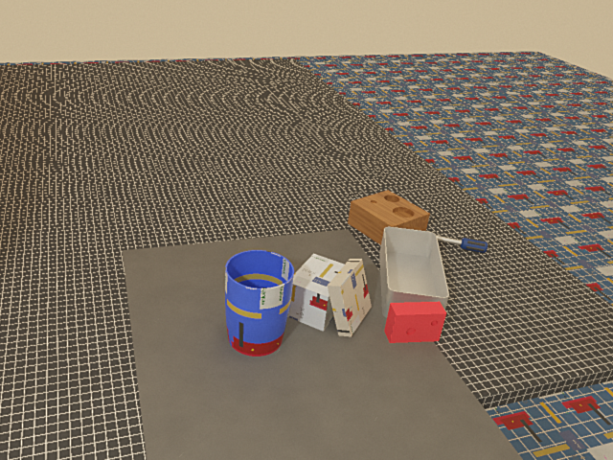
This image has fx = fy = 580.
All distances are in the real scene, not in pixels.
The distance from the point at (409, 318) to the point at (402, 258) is 9.2 inches.
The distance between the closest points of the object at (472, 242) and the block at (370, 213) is 0.4 inches.
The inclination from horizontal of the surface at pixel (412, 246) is 90°.
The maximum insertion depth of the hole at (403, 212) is 0.4 inches.
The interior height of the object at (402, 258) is 2.0 inches.
